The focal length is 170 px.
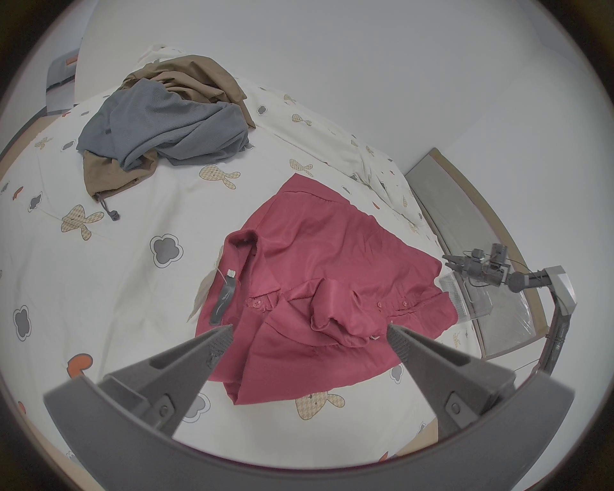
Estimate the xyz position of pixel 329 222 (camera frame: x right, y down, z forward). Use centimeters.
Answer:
(4.2, -4.4, 31.0)

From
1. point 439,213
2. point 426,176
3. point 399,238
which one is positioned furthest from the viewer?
point 426,176

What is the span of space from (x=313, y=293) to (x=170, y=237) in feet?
0.71

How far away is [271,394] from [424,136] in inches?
63.04

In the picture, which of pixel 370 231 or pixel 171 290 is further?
pixel 370 231

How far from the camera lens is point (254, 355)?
147 mm

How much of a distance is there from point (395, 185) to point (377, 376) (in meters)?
0.74

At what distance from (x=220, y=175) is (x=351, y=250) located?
31.1cm

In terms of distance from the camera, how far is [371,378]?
22.4 centimetres

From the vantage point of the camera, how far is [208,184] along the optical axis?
0.27 m

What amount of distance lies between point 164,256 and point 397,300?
442mm

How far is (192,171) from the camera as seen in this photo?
0.26 meters

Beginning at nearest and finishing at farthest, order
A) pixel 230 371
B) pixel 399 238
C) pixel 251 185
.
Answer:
pixel 230 371, pixel 251 185, pixel 399 238

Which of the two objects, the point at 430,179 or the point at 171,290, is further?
the point at 430,179

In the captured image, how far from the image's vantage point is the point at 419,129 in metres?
0.92

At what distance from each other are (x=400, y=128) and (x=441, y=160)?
1.405 ft

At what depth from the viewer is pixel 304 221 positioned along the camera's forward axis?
0.28 metres

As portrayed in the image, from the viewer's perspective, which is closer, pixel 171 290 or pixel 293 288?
pixel 171 290

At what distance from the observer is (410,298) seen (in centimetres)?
38.4

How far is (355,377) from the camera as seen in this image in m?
0.19

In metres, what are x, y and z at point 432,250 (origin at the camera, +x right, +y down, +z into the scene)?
(0.646, 0.024, 0.731)

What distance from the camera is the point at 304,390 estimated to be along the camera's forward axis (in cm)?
15.1

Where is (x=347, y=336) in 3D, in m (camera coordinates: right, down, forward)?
(0.055, 0.122, 0.204)
